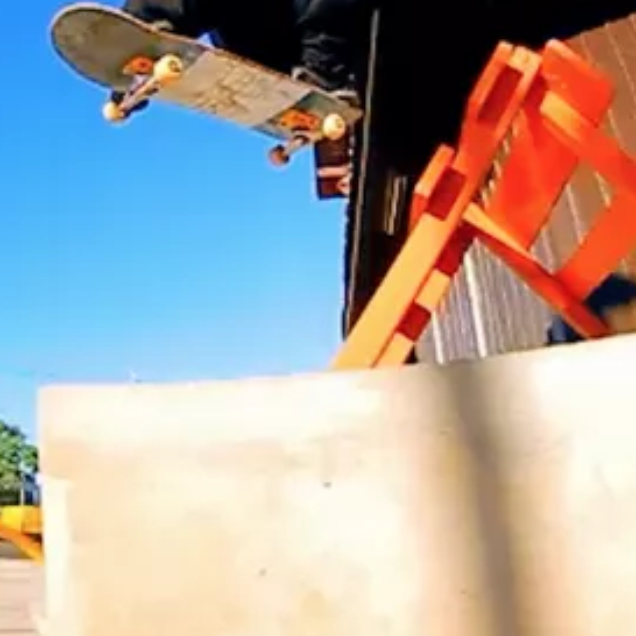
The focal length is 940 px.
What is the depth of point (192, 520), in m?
1.430
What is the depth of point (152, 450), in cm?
147.1
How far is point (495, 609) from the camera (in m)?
1.462
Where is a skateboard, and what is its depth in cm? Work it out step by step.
Position in the image: (199, 82)
Edges: (50, 24), (341, 138)
Apparent size = sqrt((341 - 50)**2 + (138 - 24)**2) = 313 px
Real size ~ 73.5 cm
Depth = focal length * real size / apparent size = 940 * 73.5 / 313 = 220.7 cm
